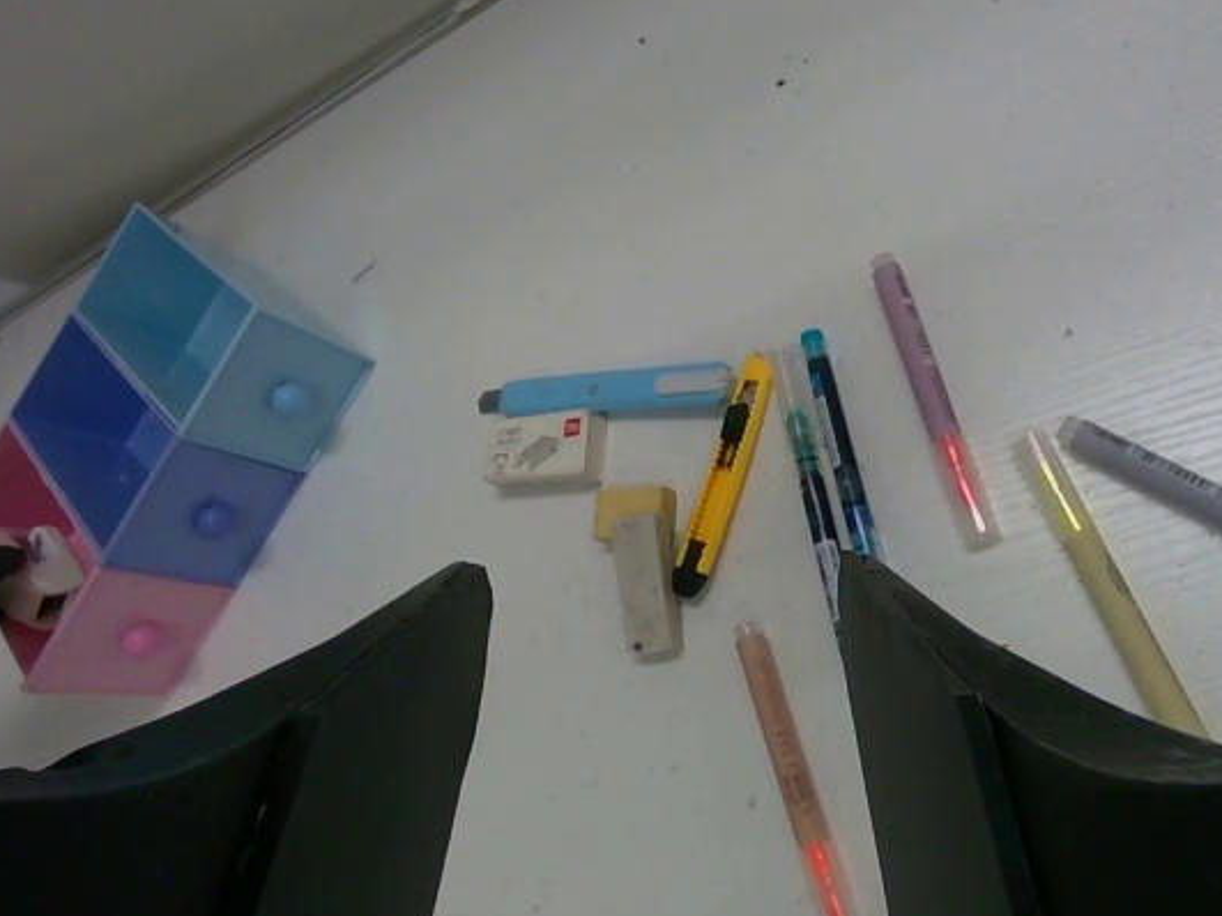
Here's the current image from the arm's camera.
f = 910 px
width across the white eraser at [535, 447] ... 0.032 m
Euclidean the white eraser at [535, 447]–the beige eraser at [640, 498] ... 0.062 m
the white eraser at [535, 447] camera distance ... 0.406 m
